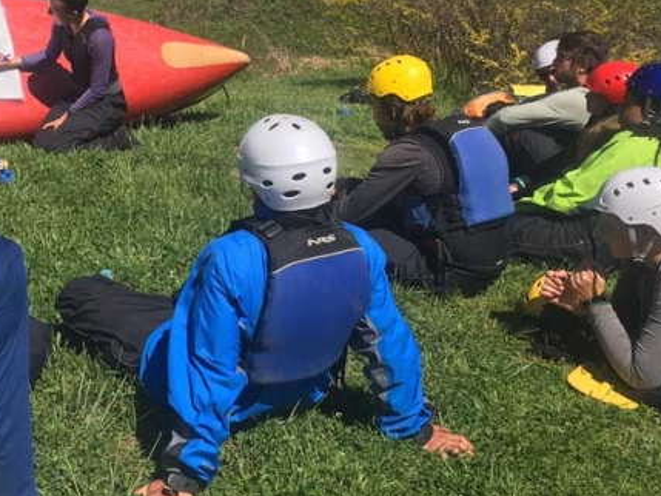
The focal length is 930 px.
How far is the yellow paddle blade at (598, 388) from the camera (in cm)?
353.3
